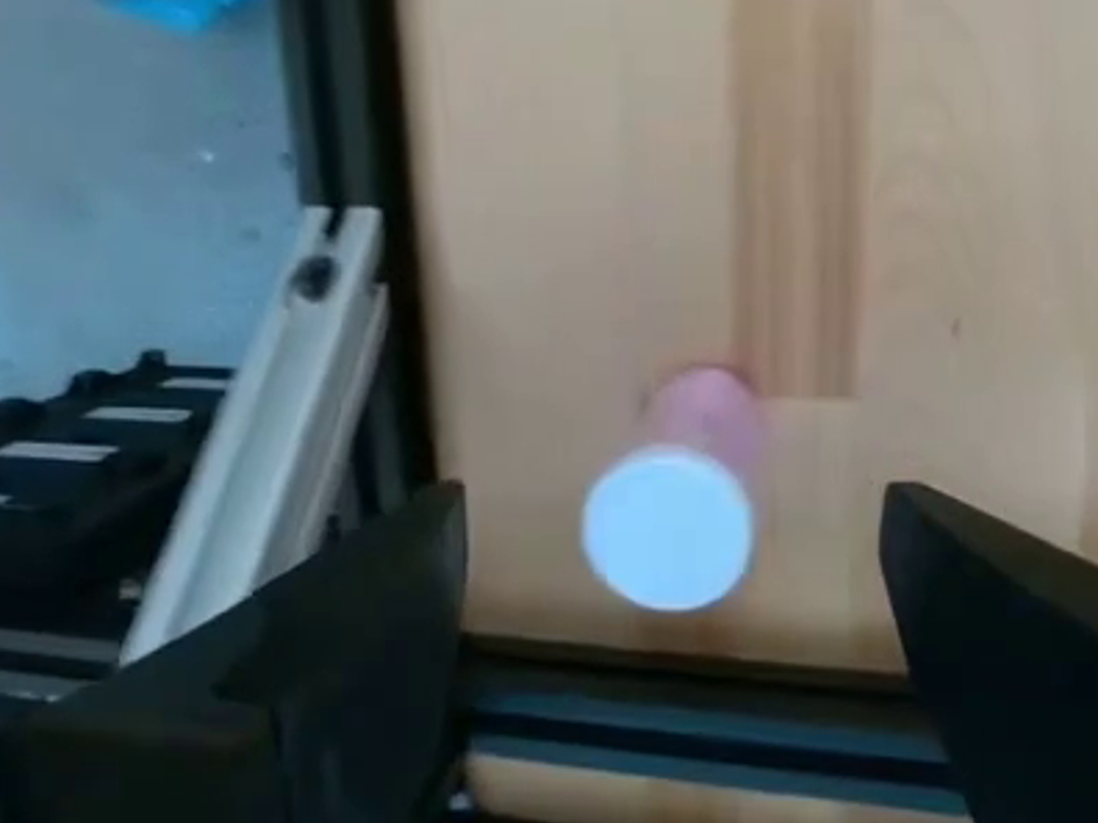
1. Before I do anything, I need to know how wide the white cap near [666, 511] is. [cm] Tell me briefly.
From the image, the width of the white cap near [666, 511] is estimated at 2.6 cm.
